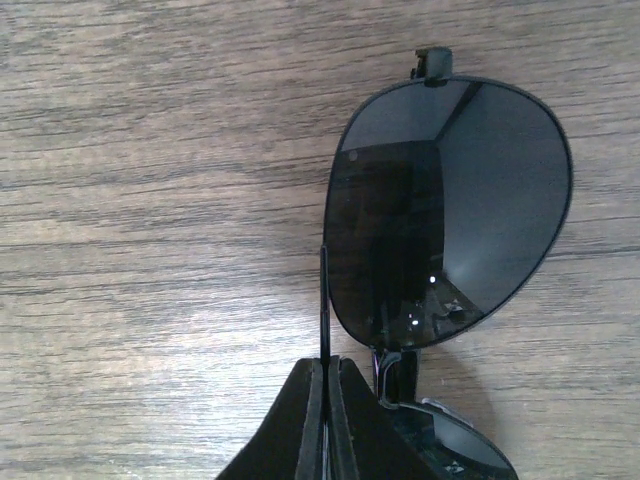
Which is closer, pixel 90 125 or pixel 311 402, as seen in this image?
pixel 311 402

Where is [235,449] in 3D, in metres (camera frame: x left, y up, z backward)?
(0.027, -0.069, -0.128)

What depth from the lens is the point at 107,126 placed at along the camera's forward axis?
10.4 centimetres

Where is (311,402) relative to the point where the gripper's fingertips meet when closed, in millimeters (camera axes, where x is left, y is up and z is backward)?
(3, 4, 23)

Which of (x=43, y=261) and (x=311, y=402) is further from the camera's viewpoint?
(x=43, y=261)

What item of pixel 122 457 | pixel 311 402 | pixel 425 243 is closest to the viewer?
pixel 311 402

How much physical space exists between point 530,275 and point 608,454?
0.07 meters

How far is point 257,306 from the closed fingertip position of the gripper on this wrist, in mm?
31

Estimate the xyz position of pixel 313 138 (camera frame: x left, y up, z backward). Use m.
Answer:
(0.001, 0.026, -0.100)

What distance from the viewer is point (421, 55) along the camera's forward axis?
0.283ft

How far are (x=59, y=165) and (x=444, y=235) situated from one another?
105 millimetres

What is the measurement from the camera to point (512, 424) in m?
0.12

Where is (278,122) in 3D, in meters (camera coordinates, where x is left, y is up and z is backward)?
(0.010, 0.030, -0.100)

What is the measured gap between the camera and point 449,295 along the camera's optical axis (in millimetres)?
96

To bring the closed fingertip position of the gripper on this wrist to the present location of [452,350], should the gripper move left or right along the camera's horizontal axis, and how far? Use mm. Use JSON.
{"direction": "right", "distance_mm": 37}

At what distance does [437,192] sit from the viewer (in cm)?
9.0

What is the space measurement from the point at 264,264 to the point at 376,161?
4.3 centimetres

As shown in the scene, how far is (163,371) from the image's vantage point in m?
0.12

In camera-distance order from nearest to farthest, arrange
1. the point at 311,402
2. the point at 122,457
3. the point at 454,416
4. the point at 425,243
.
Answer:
the point at 311,402 < the point at 425,243 < the point at 454,416 < the point at 122,457

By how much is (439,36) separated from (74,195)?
0.11 meters

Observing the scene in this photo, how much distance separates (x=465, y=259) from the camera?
0.09 m

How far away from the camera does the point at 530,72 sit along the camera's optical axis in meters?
0.09

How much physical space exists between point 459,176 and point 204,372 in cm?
9.4

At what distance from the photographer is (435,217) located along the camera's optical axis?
0.09 meters

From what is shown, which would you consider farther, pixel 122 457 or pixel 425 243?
pixel 122 457

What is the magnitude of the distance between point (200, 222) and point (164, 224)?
11 millimetres

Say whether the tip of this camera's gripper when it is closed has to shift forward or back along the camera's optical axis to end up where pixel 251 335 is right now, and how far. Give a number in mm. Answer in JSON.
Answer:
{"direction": "forward", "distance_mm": 21}
